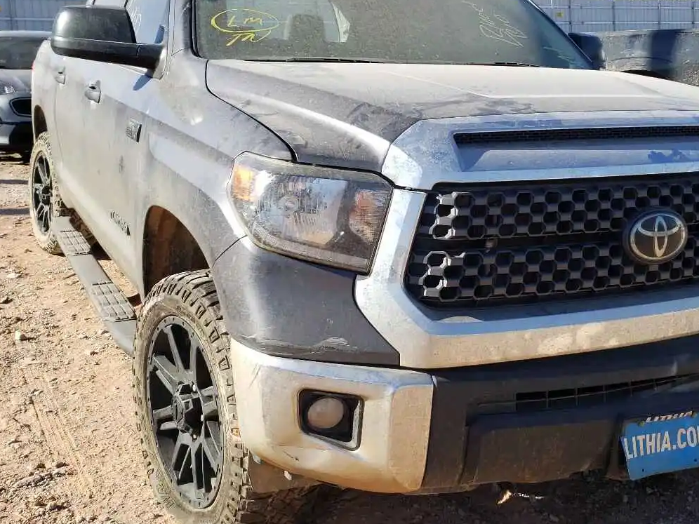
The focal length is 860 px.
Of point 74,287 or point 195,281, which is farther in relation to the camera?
point 74,287

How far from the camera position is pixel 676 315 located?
223cm

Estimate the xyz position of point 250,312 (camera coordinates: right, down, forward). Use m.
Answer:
(-0.24, 0.12, 2.14)

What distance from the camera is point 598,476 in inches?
98.7

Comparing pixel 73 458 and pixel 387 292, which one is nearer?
pixel 387 292

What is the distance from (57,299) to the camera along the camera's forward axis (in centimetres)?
526

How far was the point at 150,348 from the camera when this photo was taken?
2850 millimetres

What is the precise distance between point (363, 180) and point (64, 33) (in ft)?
5.40

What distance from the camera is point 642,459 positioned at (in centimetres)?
222

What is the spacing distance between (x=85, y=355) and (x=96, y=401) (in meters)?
0.61

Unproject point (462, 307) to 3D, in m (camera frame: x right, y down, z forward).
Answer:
(0.28, 0.11, 2.09)

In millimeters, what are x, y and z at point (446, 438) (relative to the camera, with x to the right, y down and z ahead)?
(235, 422, 2075)

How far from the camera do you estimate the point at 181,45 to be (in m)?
3.08

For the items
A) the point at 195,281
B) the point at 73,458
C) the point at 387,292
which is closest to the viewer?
the point at 387,292

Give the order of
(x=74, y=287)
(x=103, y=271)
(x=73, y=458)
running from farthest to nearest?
1. (x=74, y=287)
2. (x=103, y=271)
3. (x=73, y=458)

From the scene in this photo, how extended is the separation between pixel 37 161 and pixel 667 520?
189 inches

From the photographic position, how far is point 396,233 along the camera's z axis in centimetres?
205

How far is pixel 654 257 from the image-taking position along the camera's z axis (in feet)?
7.23

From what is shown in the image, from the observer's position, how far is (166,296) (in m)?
2.64

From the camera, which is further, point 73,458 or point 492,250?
point 73,458

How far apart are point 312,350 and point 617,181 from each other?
904 millimetres

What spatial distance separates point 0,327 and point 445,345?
344 centimetres

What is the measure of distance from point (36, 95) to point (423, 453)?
14.6 feet
